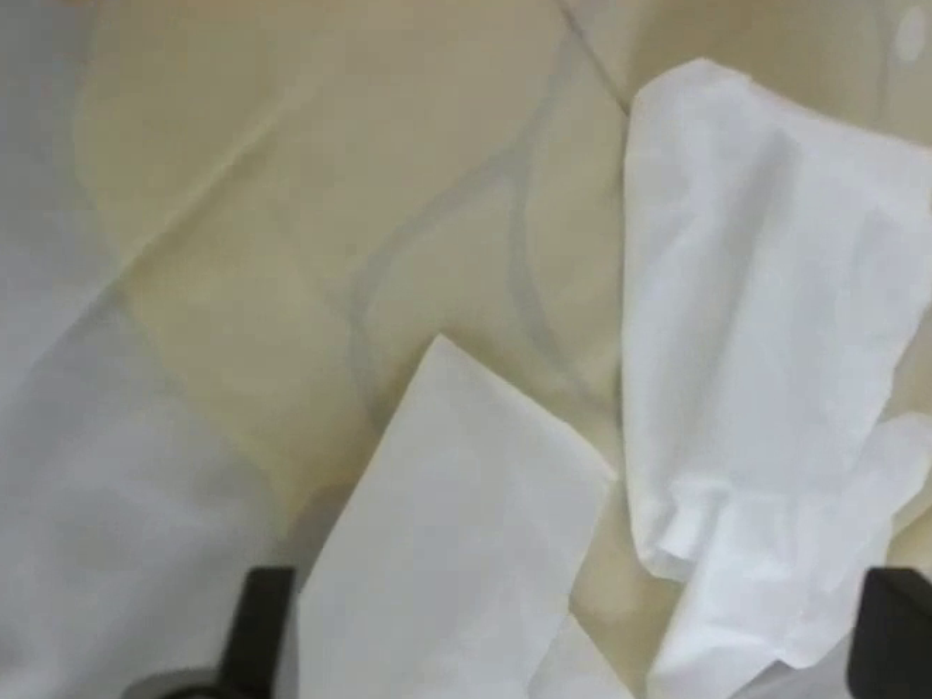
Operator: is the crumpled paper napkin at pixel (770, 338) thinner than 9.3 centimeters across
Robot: Yes
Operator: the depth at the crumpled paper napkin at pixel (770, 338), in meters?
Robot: About 0.232 meters
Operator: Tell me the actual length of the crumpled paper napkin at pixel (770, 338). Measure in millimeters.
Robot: About 137 millimeters
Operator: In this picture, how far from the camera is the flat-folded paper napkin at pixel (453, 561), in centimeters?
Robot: About 23.6 centimeters
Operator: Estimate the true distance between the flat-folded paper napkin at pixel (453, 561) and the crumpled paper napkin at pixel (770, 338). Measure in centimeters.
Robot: About 8.7 centimeters
